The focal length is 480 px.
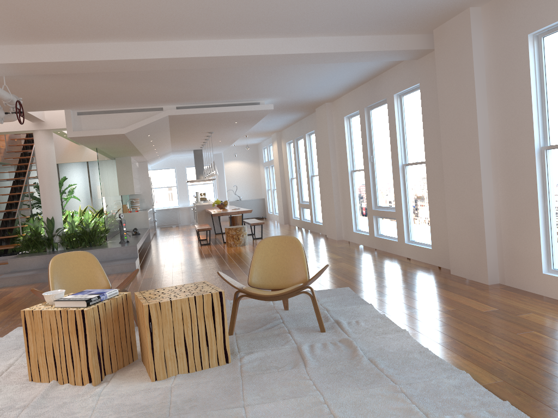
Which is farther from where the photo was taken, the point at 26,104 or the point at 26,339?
the point at 26,104

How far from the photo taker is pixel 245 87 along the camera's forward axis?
7245 mm

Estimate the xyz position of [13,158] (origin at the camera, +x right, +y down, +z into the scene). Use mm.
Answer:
(-5998, -1140, 10934)

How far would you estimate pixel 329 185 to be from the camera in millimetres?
9694

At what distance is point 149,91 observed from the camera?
690 centimetres

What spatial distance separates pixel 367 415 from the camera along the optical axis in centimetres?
247

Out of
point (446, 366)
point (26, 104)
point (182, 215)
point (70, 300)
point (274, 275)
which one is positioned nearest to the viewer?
point (446, 366)

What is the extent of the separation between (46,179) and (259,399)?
7462 millimetres

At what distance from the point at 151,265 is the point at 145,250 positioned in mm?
2528

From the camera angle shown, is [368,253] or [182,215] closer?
[368,253]

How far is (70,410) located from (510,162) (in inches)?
166

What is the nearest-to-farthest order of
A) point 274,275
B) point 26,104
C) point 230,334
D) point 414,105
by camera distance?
point 230,334 < point 274,275 < point 414,105 < point 26,104

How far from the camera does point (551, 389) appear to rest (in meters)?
2.58

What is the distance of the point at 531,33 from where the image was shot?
421 centimetres

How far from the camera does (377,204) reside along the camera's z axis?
7.93 meters

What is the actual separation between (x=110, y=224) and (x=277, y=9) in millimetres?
7481

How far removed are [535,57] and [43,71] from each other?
482 centimetres

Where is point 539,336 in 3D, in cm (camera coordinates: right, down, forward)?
(182, 89, 338)

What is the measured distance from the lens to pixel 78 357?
321cm

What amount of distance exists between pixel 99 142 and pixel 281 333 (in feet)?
20.6

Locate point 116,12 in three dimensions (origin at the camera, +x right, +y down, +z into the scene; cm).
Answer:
(-138, -167, 411)

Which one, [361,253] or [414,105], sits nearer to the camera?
[414,105]

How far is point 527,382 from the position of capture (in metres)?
2.69
